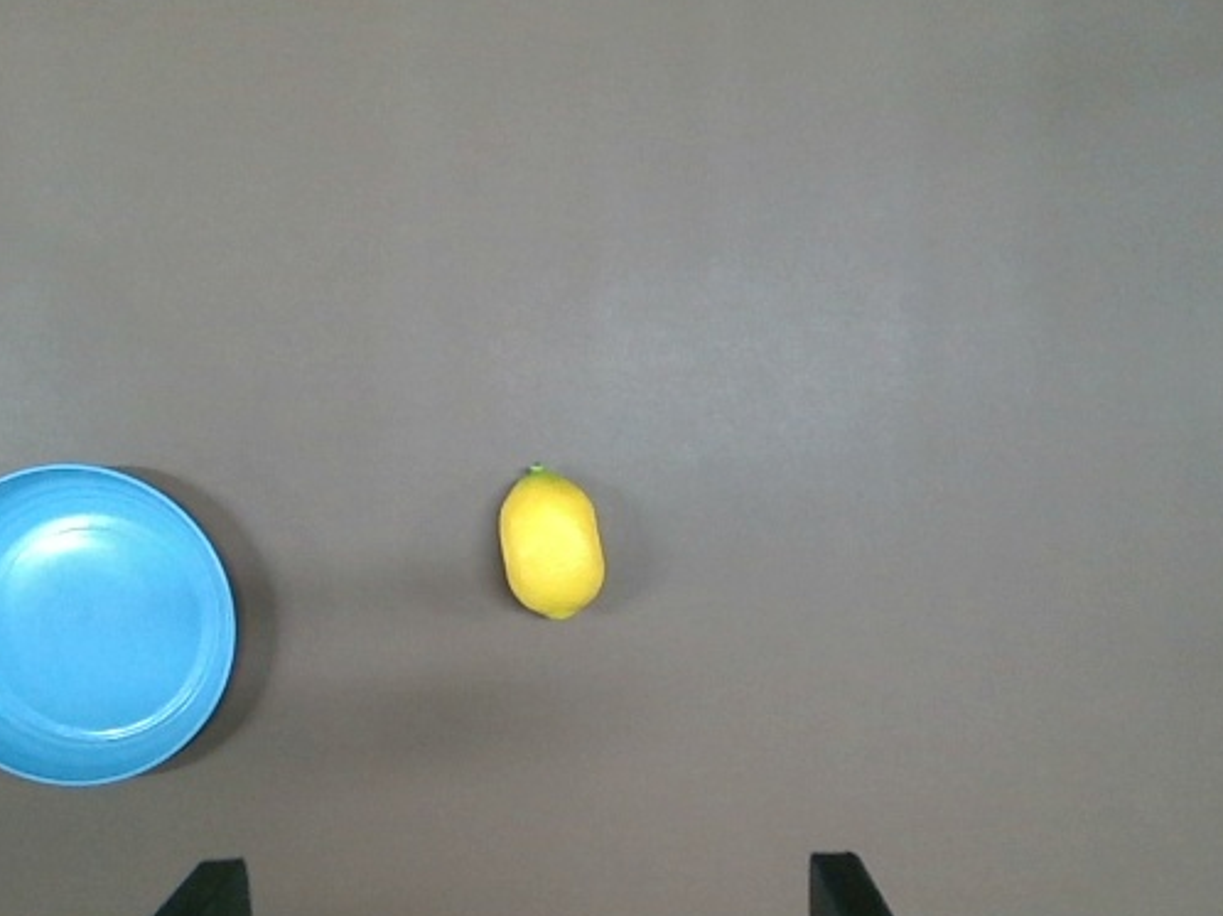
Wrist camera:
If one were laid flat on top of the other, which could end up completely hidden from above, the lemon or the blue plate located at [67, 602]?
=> the lemon
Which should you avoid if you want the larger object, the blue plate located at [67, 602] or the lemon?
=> the lemon
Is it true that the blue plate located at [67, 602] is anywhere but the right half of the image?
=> yes
